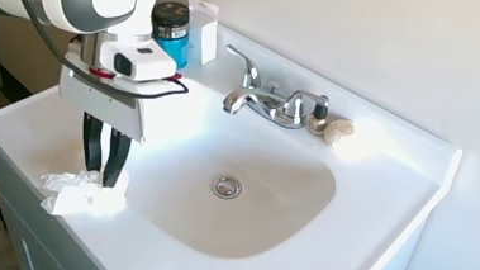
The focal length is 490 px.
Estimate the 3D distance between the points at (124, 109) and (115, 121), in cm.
2.5
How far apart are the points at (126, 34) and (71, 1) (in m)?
0.11
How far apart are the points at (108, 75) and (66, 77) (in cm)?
10.9
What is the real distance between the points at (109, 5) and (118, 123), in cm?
16.7
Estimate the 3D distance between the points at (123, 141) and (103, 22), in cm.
18.6
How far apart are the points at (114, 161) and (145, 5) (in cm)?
21.0
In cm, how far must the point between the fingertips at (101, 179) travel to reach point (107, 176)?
3.2
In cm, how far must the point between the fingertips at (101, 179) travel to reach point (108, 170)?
4.0
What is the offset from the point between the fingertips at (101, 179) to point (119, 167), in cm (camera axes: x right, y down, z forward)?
3.0, -2.1, -2.7
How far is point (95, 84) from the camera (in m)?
0.66
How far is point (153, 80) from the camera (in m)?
0.60
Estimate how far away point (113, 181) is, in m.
0.67
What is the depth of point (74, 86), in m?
0.69
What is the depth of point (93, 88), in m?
0.66
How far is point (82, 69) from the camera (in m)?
0.67
